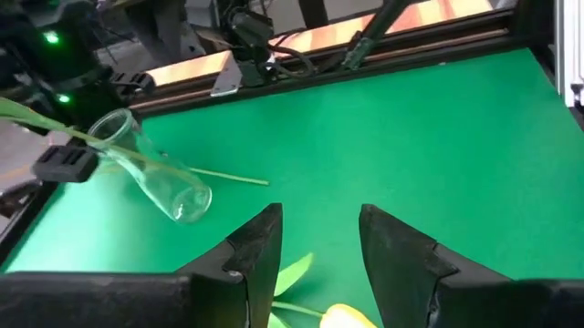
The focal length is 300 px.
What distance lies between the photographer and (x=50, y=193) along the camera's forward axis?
0.498 m

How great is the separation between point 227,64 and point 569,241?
1.716ft

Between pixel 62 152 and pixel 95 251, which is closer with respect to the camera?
pixel 62 152

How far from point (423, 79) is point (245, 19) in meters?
0.246

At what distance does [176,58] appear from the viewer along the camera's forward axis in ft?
7.875

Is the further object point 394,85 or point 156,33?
point 156,33

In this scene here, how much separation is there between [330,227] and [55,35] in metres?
0.304

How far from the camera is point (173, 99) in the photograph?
0.540m

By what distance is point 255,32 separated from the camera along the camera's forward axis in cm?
39.0

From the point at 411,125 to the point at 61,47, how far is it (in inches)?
14.26

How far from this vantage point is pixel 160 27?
221.0 cm

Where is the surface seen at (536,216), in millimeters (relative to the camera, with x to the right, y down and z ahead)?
(207, 42, 250)

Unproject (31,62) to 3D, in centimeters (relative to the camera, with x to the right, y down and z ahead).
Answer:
(-23.3, -9.2, 25.9)

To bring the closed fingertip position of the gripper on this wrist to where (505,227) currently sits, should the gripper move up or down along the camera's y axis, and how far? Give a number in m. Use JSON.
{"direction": "down", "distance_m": 0.033}

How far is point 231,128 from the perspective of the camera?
45.3 centimetres

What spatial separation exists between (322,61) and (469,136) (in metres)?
0.249

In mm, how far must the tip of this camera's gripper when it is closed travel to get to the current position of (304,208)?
219

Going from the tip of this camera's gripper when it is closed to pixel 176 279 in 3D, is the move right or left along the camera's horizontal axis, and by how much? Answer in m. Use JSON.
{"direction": "left", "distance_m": 0.024}

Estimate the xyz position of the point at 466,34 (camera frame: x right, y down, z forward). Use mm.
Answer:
(239, -185, 408)

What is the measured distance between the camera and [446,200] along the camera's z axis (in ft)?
0.928

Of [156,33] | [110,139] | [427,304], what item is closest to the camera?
[427,304]

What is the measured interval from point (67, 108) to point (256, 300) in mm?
315

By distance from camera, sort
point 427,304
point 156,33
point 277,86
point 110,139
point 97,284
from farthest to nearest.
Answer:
point 156,33 → point 277,86 → point 110,139 → point 427,304 → point 97,284

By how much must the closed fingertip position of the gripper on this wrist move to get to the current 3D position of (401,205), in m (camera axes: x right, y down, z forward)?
(0.096, 0.019, 0.185)

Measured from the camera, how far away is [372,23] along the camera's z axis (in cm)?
38.3

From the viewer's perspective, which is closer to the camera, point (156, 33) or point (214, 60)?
point (214, 60)

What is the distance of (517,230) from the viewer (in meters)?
0.248
